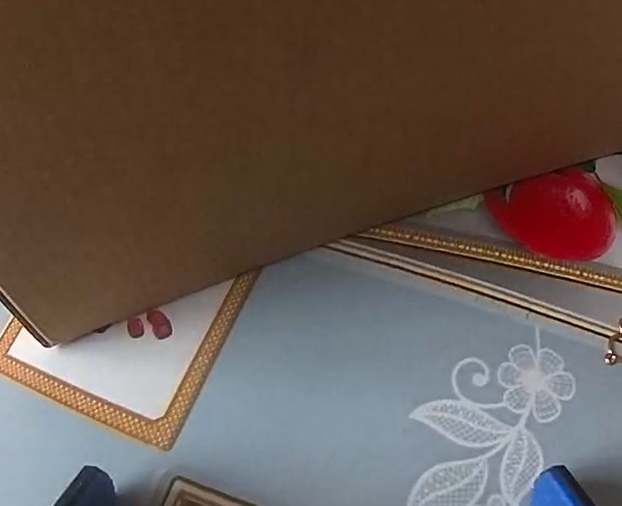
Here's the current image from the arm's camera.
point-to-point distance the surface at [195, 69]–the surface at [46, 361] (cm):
9.2
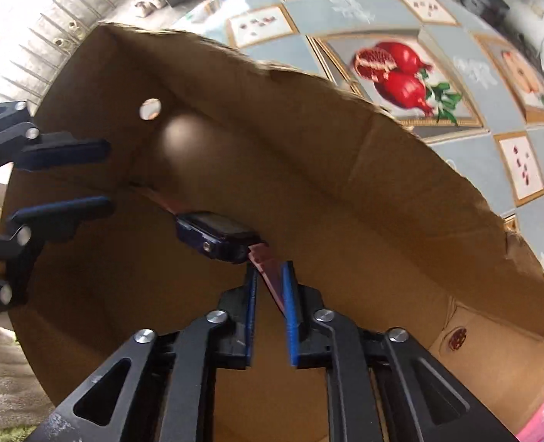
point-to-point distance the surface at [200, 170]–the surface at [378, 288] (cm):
14.9
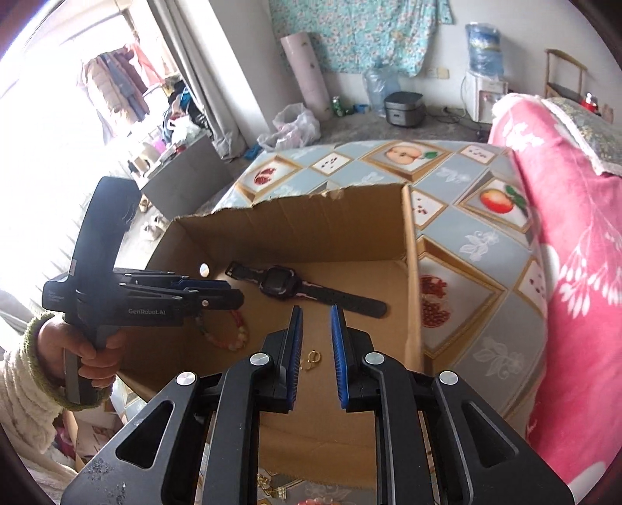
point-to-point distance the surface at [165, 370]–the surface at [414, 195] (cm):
42.8
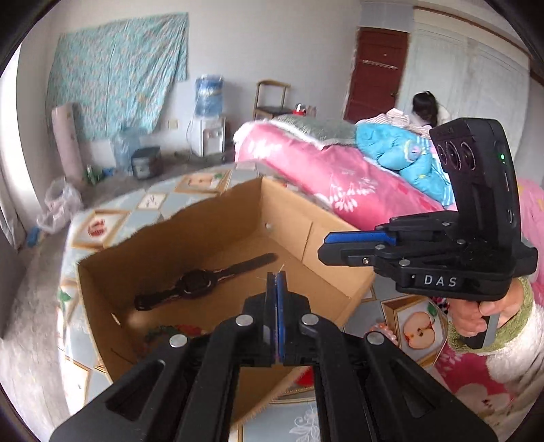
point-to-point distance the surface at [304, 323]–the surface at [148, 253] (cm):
22.9
